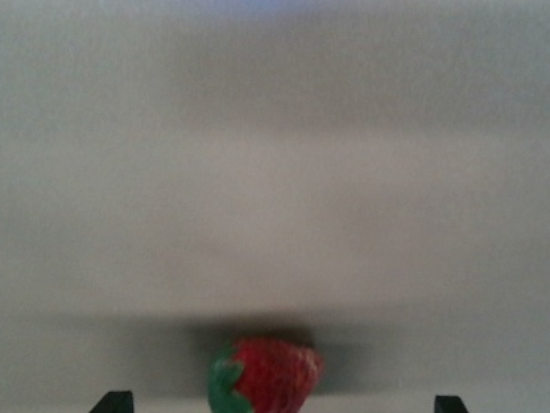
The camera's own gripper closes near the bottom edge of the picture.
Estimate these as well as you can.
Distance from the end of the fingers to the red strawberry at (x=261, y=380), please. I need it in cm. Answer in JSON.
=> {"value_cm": 1.9}
